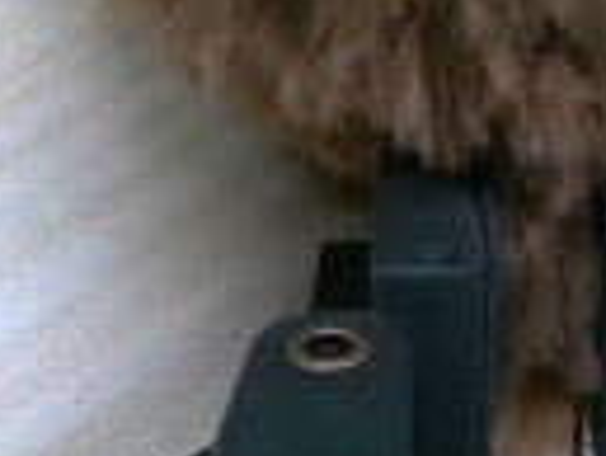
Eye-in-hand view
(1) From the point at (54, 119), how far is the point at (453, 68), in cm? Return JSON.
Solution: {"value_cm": 6.7}
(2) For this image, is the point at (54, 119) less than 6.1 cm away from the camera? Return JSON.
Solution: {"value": false}
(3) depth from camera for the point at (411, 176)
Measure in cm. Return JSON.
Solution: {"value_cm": 8.5}
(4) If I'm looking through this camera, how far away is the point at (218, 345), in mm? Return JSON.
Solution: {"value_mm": 118}
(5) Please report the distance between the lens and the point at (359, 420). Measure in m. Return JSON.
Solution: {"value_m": 0.064}
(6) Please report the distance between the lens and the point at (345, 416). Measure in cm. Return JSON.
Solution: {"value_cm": 6.4}
